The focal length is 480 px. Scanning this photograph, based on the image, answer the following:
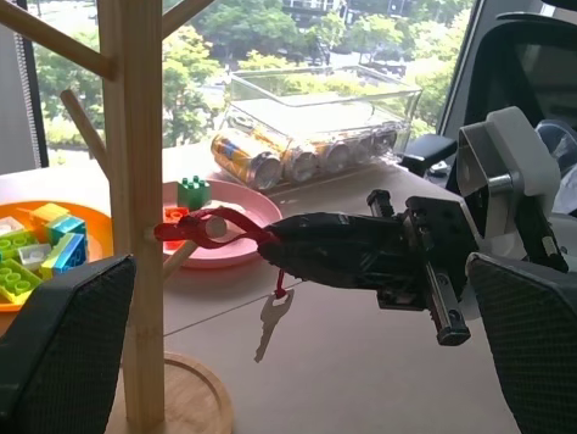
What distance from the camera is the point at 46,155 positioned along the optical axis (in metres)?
0.878

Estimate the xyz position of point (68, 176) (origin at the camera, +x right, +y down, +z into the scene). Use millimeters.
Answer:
(-299, -56, 643)

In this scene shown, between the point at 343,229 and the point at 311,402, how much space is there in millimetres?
192

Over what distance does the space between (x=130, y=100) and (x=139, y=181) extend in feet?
0.123

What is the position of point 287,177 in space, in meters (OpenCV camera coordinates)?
(-0.002, -0.058, 0.719)

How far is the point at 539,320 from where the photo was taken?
0.079 meters

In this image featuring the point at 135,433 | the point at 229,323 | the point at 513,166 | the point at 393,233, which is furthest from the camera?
the point at 229,323

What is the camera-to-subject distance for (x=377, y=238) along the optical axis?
25.4cm

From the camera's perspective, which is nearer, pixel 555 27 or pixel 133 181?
pixel 133 181

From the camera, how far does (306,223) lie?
245 millimetres

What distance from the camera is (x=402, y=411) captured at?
0.381 meters

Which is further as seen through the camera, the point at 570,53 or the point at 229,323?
the point at 570,53

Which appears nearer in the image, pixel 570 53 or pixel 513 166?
pixel 513 166

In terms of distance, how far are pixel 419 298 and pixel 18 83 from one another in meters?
0.800

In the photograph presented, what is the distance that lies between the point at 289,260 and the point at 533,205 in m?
0.116

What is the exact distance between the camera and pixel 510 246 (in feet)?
0.802

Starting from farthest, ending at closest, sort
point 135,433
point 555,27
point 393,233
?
point 555,27, point 135,433, point 393,233

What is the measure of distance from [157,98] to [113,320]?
0.515 ft

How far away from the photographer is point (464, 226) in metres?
0.248

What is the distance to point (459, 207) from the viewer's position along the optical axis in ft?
0.844

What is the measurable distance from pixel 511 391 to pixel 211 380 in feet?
1.014

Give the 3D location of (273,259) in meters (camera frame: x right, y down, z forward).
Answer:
(-0.008, 0.022, 0.248)

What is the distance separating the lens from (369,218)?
0.845ft
